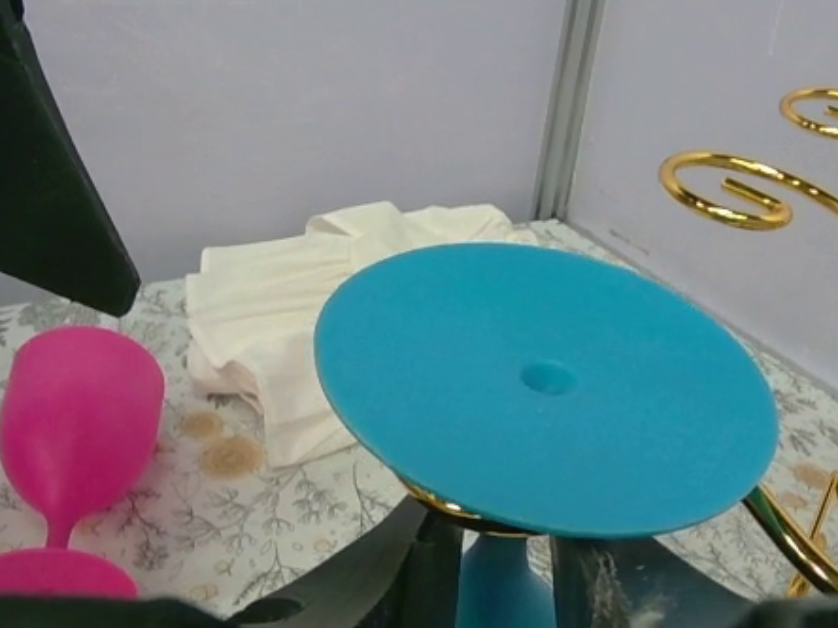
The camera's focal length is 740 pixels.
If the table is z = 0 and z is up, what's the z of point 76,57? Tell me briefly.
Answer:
Its height is 167 mm.
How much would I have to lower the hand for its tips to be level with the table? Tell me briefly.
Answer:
The drop is 231 mm.
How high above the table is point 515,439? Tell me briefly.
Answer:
It's 266 mm up.
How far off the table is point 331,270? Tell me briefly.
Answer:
Its height is 44 mm.
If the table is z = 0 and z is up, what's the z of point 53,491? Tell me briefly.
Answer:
It's 45 mm up.
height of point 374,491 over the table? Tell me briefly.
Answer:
Its height is 0 mm.
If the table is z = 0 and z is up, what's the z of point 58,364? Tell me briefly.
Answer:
Its height is 77 mm.
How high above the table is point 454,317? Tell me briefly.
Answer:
It's 268 mm up.
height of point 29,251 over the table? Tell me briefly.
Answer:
It's 234 mm up.
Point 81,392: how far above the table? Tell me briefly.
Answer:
It's 71 mm up.
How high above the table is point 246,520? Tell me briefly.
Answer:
Its height is 0 mm.
